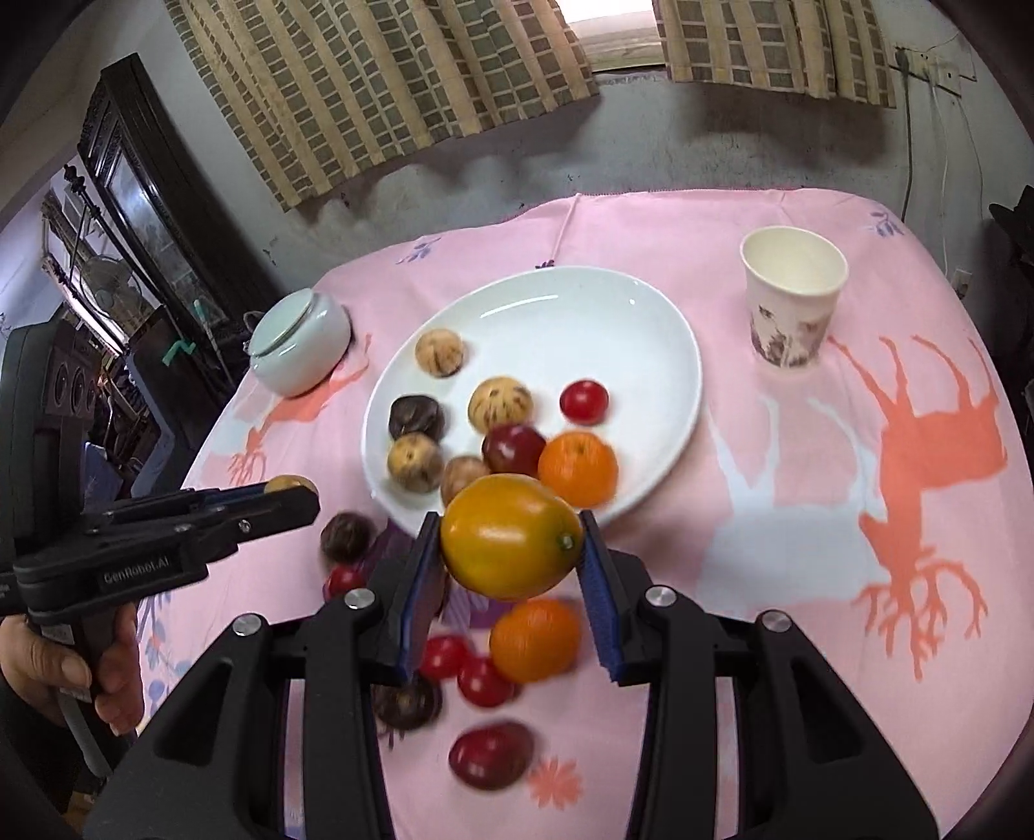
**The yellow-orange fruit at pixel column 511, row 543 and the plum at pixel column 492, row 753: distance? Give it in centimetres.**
14 centimeters.

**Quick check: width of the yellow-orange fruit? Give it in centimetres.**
4 centimeters.

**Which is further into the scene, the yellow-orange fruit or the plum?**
The plum.

